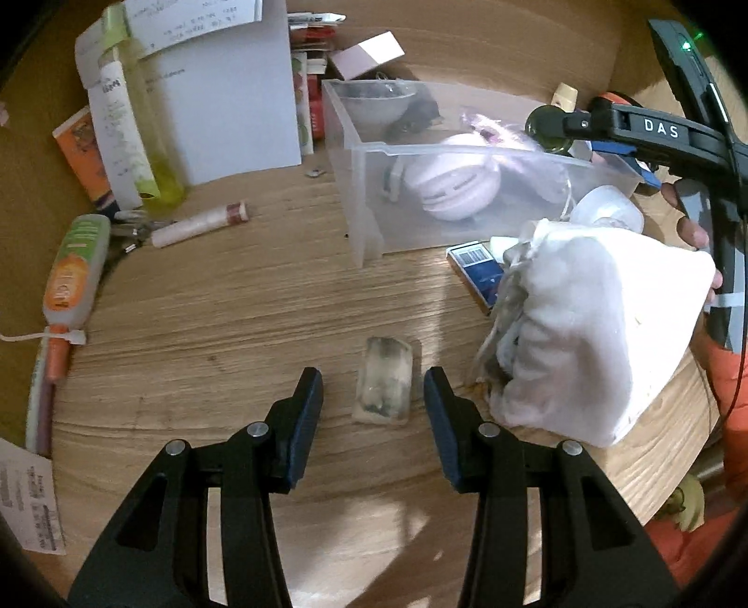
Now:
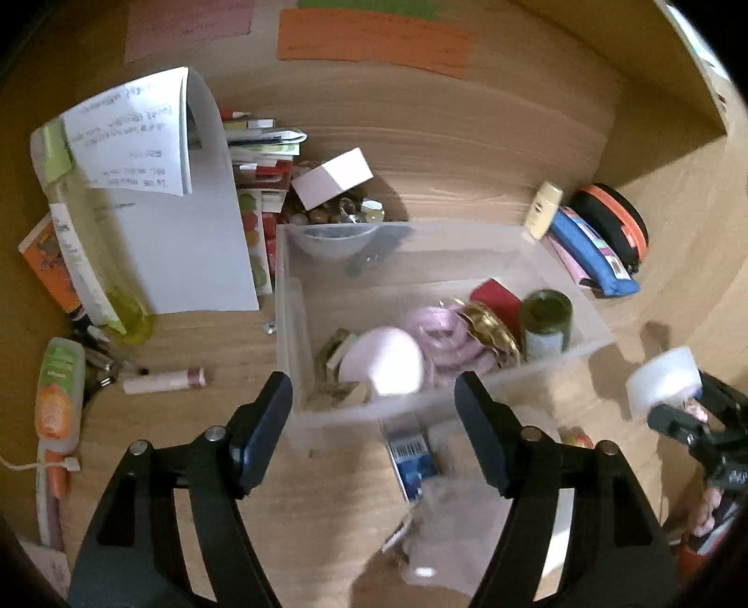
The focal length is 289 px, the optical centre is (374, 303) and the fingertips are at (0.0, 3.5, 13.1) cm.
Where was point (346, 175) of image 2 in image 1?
[381, 52]
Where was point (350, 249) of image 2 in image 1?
[390, 113]
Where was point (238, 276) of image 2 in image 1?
[284, 127]
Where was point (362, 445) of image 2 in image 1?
[422, 253]
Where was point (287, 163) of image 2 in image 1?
[331, 30]
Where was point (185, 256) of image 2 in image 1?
[231, 111]
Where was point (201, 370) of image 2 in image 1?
[242, 204]
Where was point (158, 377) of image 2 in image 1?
[193, 217]
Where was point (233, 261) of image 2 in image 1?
[280, 111]
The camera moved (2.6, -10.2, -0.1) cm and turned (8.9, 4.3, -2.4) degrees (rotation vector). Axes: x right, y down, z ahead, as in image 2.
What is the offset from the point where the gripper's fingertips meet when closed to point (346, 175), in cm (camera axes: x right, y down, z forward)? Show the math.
In image 1: (381, 52)
Lens distortion: too large to triangulate
Depth ≈ 25.1 cm
Right of the camera ≈ -2.7 cm
Down from the camera ≈ -12.0 cm
From the fingertips = (right, down, depth) − fingertips = (-2.7, -12.0, 25.1) − (0.0, 3.5, 13.1) = (-2.7, -15.5, 12.0) cm
If I closed now, would that point be between the fingertips? no
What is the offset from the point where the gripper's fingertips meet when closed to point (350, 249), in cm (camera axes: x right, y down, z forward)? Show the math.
In image 1: (390, 113)
Lens distortion: too large to triangulate
Depth ≈ 25.4 cm
Right of the camera = (x − centre x) × depth / focal length = (350 − 374) × 25.4 / 289 = -2.1 cm
Down from the camera = (y − centre y) × depth / focal length = (249 − 303) × 25.4 / 289 = -4.7 cm
From the fingertips = (right, down, depth) − fingertips = (-2.1, -4.7, 25.4) − (0.0, 3.5, 13.1) = (-2.1, -8.2, 12.3) cm
If I closed now, would that point be between the fingertips? no
